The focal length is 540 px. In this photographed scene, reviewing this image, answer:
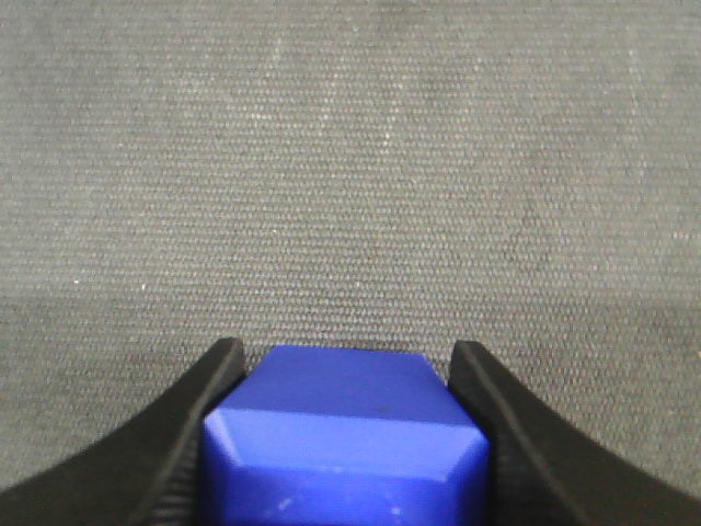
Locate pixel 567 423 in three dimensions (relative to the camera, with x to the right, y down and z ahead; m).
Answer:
(0.036, 0.029, 0.090)

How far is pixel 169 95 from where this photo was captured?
0.549 ft

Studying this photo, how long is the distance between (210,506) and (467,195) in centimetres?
11.0

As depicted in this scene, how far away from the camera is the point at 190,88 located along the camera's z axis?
16.7 cm

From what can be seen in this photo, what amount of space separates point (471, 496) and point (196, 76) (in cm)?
13.9

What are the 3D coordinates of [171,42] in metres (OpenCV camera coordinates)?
(-0.055, -0.062, 0.168)

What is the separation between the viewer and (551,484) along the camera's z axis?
0.069 m

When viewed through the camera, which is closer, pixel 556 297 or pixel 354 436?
pixel 354 436

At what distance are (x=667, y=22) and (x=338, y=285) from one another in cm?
12.3

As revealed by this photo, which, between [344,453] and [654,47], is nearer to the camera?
[344,453]

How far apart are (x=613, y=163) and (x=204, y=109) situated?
0.402 ft

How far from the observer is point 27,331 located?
167 millimetres

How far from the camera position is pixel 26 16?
0.171 meters

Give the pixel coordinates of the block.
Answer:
[345, 439]

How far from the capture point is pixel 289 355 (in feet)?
0.439

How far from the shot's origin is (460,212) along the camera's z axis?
161mm

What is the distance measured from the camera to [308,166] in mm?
164

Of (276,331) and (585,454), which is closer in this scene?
(585,454)
